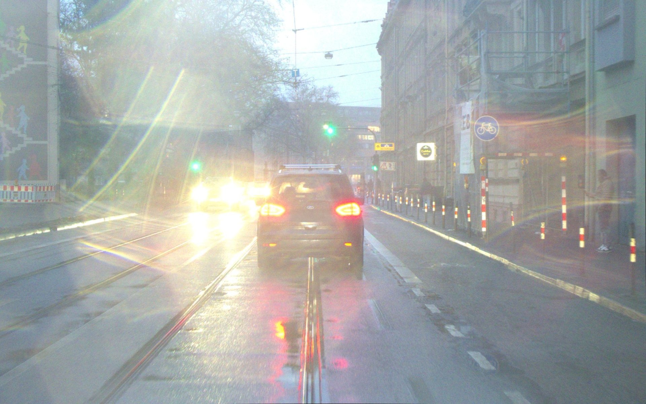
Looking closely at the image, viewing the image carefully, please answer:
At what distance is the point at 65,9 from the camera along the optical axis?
61.8 meters

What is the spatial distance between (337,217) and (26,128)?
45709mm

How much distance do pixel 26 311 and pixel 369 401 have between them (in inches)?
251

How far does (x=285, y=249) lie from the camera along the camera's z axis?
62.2 ft

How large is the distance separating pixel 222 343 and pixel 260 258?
8037 mm

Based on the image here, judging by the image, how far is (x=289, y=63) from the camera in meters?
44.7

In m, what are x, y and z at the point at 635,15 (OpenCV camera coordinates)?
(6.50, -3.73, 23.81)

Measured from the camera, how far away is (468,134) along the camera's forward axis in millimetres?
27524

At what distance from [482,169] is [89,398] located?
23640 mm

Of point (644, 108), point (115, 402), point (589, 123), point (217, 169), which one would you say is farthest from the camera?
point (589, 123)

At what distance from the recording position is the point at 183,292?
15475 mm

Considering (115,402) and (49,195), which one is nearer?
(115,402)

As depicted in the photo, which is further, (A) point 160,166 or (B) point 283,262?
(A) point 160,166

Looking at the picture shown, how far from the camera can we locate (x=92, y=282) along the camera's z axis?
16.9 meters

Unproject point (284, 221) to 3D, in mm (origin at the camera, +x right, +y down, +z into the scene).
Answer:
(-597, 378, 18915)

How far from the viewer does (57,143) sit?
61841 millimetres

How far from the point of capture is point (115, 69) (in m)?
54.6

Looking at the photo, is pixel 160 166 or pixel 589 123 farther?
pixel 160 166

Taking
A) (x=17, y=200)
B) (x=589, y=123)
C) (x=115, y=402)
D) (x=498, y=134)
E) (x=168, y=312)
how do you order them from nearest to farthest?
1. (x=115, y=402)
2. (x=168, y=312)
3. (x=498, y=134)
4. (x=589, y=123)
5. (x=17, y=200)

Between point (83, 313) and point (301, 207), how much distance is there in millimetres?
6496

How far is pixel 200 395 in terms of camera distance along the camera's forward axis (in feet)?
26.9

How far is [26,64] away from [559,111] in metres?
39.2

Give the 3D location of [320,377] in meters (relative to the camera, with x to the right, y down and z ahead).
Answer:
(-0.01, 2.90, 18.75)
